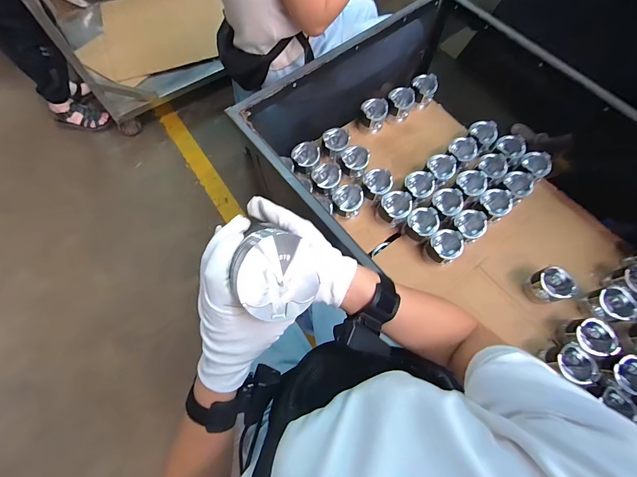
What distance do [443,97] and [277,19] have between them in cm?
131.0

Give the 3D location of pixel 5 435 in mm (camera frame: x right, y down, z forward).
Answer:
(-1049, 661, 1041)

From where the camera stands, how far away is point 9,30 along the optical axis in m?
1.080

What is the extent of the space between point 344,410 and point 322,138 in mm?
762

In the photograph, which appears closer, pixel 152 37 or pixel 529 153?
pixel 529 153

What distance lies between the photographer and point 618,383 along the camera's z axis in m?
0.688

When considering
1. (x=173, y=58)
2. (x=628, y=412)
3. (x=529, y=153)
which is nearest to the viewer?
(x=628, y=412)

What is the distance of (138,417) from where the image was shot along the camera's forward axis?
44.53 inches

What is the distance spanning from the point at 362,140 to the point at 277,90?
364 mm

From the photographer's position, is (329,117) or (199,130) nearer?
(329,117)

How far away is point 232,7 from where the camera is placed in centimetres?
71.3

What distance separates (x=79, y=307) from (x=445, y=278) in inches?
50.10

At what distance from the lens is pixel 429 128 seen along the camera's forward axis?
41.39 inches

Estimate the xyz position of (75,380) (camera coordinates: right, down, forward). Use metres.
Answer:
(-0.846, 0.497, 1.084)

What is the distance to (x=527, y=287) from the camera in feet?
2.659

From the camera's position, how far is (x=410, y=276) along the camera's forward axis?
0.909 m

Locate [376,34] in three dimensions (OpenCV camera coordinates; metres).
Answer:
(0.152, -0.535, 0.816)

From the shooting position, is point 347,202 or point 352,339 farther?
point 347,202

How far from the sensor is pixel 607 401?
2.214ft

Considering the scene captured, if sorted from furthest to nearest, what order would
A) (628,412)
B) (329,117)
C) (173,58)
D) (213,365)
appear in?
(173,58) → (329,117) → (628,412) → (213,365)

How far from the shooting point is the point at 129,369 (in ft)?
3.812

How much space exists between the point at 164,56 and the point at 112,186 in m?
0.611

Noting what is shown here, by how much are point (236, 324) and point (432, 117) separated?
0.995 m
